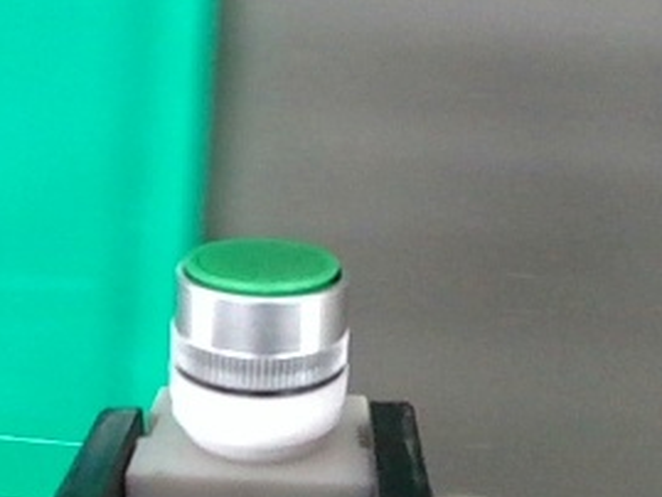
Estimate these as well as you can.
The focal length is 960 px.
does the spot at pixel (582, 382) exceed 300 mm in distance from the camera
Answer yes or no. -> yes
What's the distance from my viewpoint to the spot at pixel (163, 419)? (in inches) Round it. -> 6 in
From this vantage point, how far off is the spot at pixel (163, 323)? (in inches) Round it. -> 15 in
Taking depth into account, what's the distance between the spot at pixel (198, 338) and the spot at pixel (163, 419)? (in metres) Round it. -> 0.02 m
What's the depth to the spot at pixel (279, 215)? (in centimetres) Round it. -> 40 cm
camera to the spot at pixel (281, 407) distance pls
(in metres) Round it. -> 0.14 m
